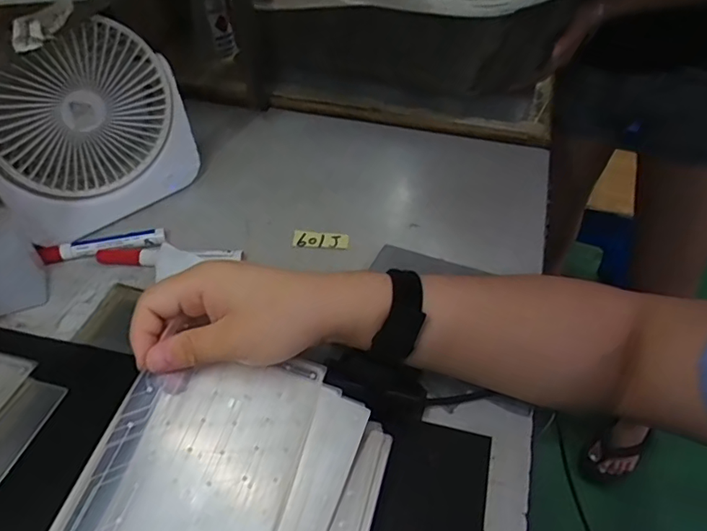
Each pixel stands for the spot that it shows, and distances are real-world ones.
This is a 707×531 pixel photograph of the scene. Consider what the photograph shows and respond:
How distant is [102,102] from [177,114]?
7.9cm

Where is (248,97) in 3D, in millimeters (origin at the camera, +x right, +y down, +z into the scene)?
(-144, -230, 709)

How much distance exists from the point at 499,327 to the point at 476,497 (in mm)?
116

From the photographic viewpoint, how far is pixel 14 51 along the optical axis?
33.0 centimetres

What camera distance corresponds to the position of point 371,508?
322mm

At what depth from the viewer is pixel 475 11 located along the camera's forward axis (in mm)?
727

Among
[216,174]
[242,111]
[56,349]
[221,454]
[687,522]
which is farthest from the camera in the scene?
[687,522]

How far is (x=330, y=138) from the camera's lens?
654 millimetres

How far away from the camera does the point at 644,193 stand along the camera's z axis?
3.223ft

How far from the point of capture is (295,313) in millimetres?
329

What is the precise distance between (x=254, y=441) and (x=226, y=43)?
69.2 centimetres

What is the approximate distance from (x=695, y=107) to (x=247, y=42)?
2.080ft

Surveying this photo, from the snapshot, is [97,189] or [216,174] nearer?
[97,189]

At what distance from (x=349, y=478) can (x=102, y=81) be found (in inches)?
15.76

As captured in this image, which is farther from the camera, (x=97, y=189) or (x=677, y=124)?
(x=677, y=124)

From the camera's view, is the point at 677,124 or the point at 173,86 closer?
the point at 173,86

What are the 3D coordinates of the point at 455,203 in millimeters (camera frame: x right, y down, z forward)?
(109, -66, 554)

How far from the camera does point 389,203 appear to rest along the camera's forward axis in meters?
0.565

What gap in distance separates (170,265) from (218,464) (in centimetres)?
21.7

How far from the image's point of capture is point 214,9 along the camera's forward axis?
810 mm

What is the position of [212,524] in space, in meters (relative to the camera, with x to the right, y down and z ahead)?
(-0.081, 0.149, 0.297)

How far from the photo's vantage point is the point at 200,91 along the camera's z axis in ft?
2.550

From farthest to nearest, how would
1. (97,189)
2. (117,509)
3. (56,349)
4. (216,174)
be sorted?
(216,174) → (97,189) → (56,349) → (117,509)
